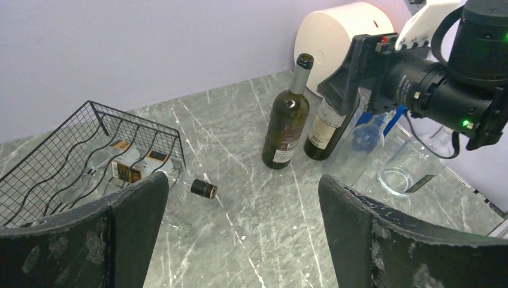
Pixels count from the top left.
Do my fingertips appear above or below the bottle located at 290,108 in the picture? Below
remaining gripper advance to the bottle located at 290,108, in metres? 0.287 metres
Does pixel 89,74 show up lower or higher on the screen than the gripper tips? Higher
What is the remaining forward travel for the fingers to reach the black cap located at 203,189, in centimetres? 17.5 centimetres
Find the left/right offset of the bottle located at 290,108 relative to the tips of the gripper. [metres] 0.074 metres to the right
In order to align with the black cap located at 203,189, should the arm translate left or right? Left
